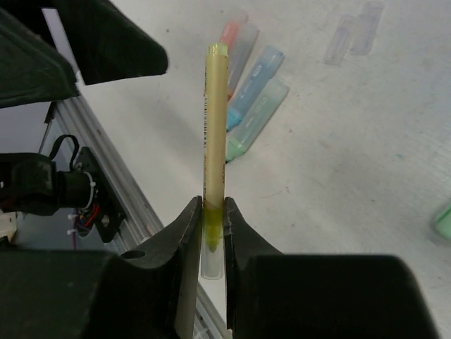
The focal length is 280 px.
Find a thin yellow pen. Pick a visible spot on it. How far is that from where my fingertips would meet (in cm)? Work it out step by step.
Where the fingertips would meet: at (213, 204), depth ≈ 14.9 cm
Thin yellow pen: at (216, 63), depth ≈ 13.1 cm
Forward = object depth - fingertip depth = 13.1 - 14.9 = -1.8 cm
Right of the fingertips ≈ 0.2 cm
Down from the fingertips ≈ -6.9 cm
Total distance = √(forward² + right² + down²) = √((-1.8)² + 0.2² + (-6.9)²) = 7.1 cm
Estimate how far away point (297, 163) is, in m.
0.26
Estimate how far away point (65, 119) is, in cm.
62.9
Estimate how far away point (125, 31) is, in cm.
16.4
